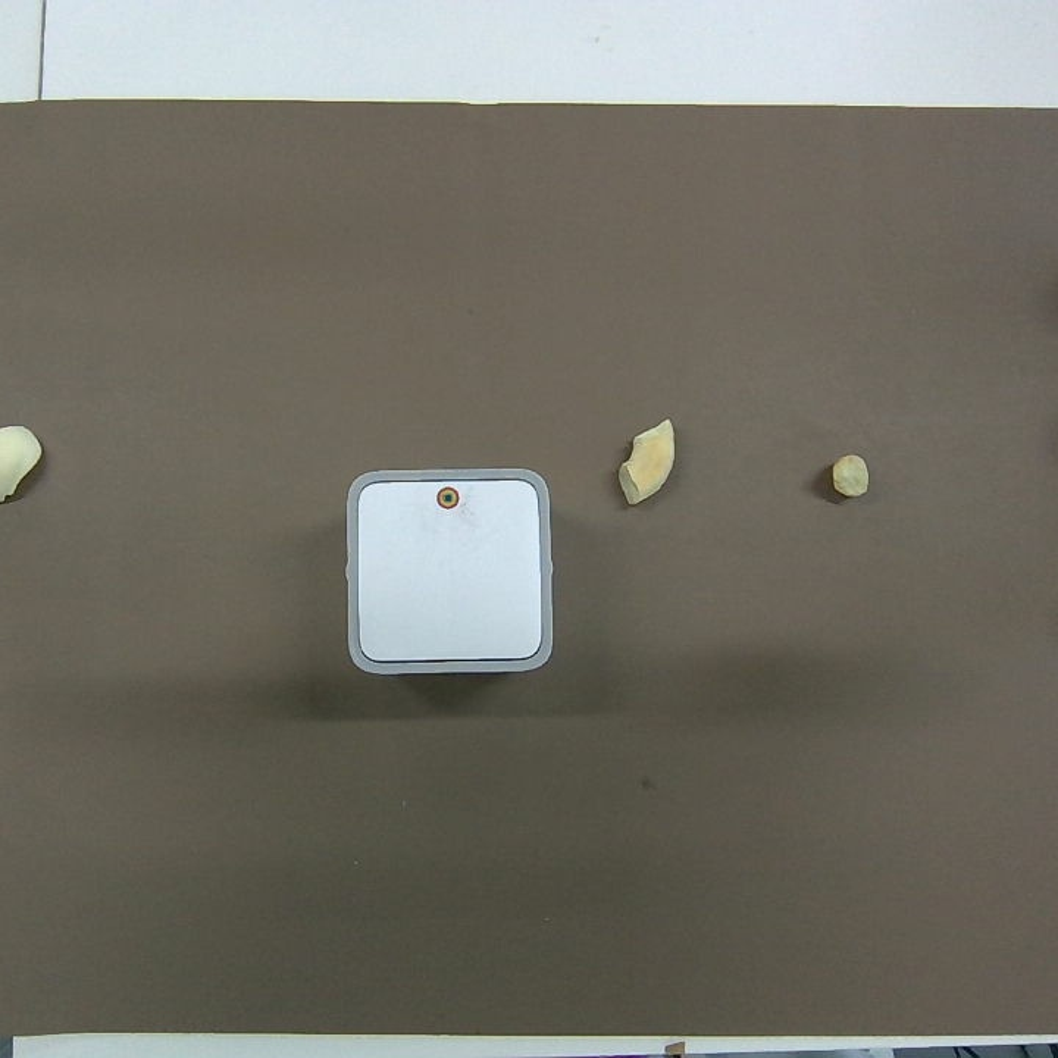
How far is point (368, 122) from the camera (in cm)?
89.1
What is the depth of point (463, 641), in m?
0.730
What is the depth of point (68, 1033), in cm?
81.2
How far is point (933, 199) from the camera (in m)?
0.886
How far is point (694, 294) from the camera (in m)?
0.880
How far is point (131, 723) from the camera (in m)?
0.841
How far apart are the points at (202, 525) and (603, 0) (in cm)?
59.5
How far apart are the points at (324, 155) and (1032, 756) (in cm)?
79.3
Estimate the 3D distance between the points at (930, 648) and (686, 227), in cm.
41.7
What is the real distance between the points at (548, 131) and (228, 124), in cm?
28.4
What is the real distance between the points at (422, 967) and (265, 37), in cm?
82.0
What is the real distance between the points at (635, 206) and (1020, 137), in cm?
34.6
